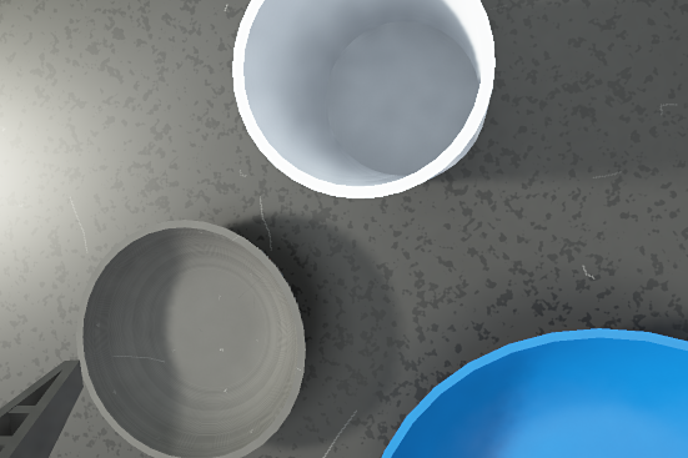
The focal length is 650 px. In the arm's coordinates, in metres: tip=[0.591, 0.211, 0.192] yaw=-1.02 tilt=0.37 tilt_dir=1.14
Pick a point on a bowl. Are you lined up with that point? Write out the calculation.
Bowl: pixel (190, 341)
Where the gripper would land: (445, 240)
Gap right in the picture ≈ -0.108 m
Gap up in the picture ≈ -0.046 m
Picture right, in the arm's axes = (cos(yaw), sin(yaw)) = (cos(-1.02), sin(-1.02)) = (0.523, -0.852)
Picture up, in the arm's axes = (-sin(yaw), cos(yaw)) = (0.852, 0.523)
Move = gap right * picture right + gap up * picture up = -0.108 * (0.523, -0.852) + (-0.046) * (0.852, 0.523) = (-0.096, 0.068) m
Target = tip + move = (0.591, 0.211) + (-0.096, 0.068) = (0.495, 0.279) m
Distance to move = sqrt((-0.096)^2 + 0.068^2) = 0.118 m
Lined up (within 0.02 m)? 0.118 >= 0.02, so no
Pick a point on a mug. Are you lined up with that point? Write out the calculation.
Mug: pixel (367, 54)
Where the gripper would land: (445, 240)
Gap right in the picture ≈ -0.031 m
Gap up in the picture ≈ 0.074 m
Picture right, in the arm's axes = (cos(yaw), sin(yaw)) = (cos(-1.02), sin(-1.02)) = (0.523, -0.852)
Picture up, in the arm's axes = (-sin(yaw), cos(yaw)) = (0.852, 0.523)
Move = gap right * picture right + gap up * picture up = -0.031 * (0.523, -0.852) + 0.074 * (0.852, 0.523) = (0.047, 0.065) m
Target = tip + move = (0.591, 0.211) + (0.047, 0.065) = (0.638, 0.276) m
Distance to move = sqrt(0.047^2 + 0.065^2) = 0.080 m
Lined up (within 0.02 m)? 0.080 >= 0.02, so no
